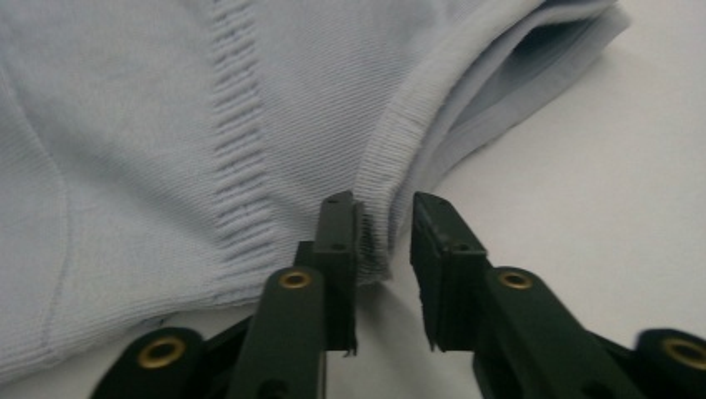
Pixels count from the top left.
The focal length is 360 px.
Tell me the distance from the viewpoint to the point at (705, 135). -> 17.2 centimetres
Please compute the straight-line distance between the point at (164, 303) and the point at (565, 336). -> 9.8 centimetres
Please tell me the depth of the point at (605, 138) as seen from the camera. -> 16.8 centimetres
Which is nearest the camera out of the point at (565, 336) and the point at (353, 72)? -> the point at (565, 336)
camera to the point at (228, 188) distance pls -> 11.9 centimetres
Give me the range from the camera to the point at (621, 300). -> 12.5 centimetres
